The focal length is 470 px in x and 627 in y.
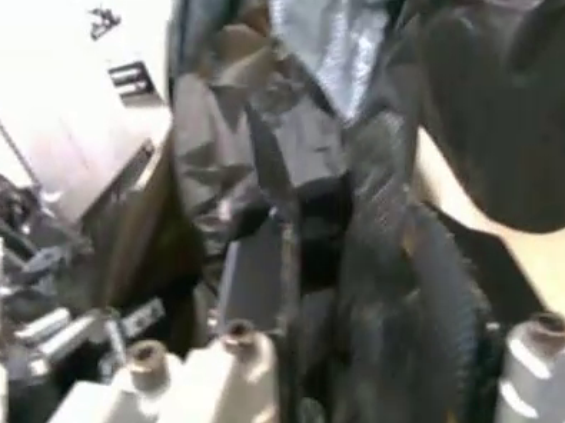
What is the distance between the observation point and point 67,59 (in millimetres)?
1193

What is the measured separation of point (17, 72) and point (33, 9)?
11.7cm

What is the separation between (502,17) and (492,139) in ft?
0.237

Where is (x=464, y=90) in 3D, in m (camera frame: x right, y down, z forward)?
(0.146, -0.072, 0.369)

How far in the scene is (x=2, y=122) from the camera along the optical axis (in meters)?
1.108

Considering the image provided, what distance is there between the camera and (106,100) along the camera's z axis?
128.5cm

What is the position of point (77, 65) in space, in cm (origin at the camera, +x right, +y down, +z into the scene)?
(-51.9, -27.9, 121.3)

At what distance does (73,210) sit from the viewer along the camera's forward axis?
4.134 ft

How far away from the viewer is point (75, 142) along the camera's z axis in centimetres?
123.3

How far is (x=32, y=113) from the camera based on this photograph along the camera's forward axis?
115.0 cm

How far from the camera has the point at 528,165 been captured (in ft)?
1.142

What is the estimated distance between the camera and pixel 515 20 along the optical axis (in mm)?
312

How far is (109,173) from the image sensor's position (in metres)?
1.317

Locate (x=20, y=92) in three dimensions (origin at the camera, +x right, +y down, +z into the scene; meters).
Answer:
(-0.616, -0.210, 1.125)
